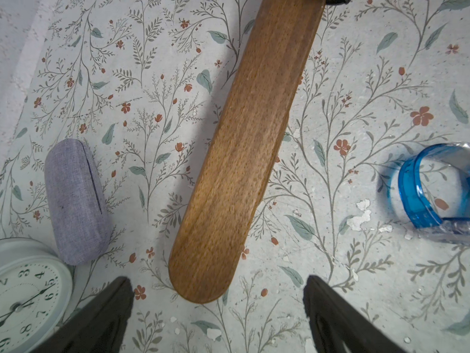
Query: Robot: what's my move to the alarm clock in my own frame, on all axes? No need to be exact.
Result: Left 0.20 metres, then down 0.10 metres, then forward 0.06 metres.
